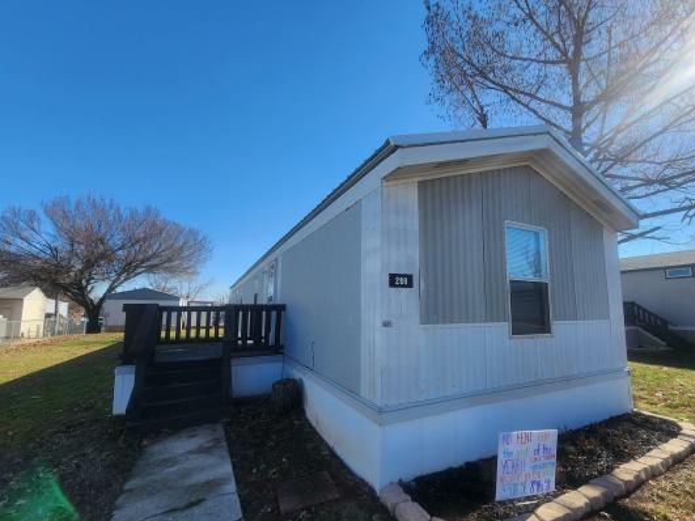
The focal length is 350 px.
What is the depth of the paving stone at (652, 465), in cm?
358.6
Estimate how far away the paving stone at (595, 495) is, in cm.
301.0
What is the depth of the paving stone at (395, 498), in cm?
300.7
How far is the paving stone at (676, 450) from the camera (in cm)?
397.0
